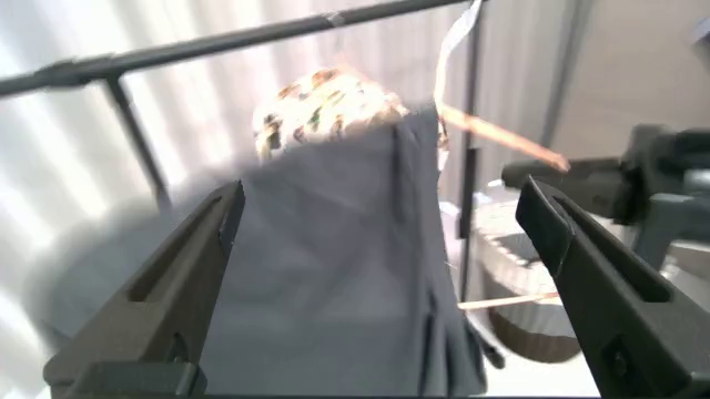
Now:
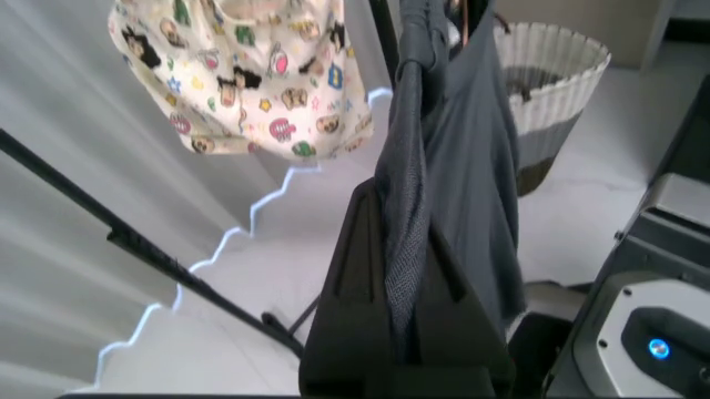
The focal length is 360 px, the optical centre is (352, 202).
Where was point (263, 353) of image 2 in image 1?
out of view
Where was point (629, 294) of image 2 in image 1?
out of view
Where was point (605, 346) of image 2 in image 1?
out of view
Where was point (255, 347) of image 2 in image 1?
out of view
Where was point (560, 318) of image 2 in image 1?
out of view
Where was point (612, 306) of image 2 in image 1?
out of view
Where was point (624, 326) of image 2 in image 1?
out of view
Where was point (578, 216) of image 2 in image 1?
out of view
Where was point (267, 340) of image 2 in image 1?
out of view
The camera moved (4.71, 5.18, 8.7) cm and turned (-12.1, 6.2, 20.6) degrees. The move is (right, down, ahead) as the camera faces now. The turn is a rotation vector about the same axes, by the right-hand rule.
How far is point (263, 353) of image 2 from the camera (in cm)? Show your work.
In image 1: out of view, so can't triangulate
Depth ≈ 120.3 cm
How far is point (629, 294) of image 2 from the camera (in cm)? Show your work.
In image 1: out of view, so can't triangulate
Depth ≈ 35.0 cm
